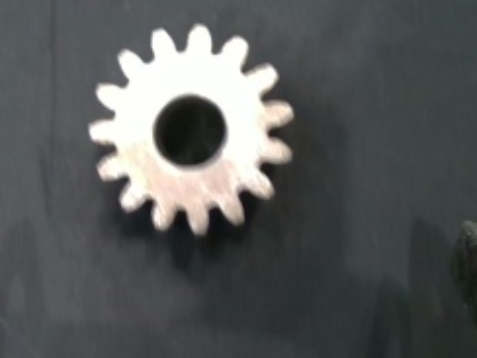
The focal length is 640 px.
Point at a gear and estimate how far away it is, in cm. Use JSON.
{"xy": [196, 83], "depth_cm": 13.2}
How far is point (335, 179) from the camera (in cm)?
15.6
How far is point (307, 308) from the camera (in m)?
0.163
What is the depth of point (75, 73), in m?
0.158
